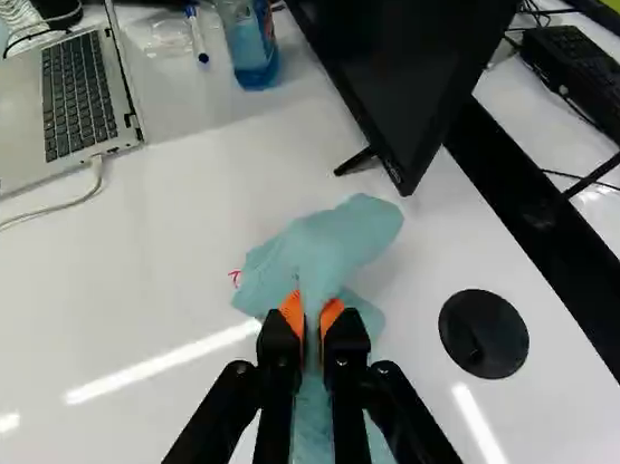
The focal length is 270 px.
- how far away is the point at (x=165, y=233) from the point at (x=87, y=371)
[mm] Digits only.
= 164
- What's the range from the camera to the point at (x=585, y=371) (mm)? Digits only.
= 244
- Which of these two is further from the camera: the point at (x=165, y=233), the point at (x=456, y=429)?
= point at (x=165, y=233)
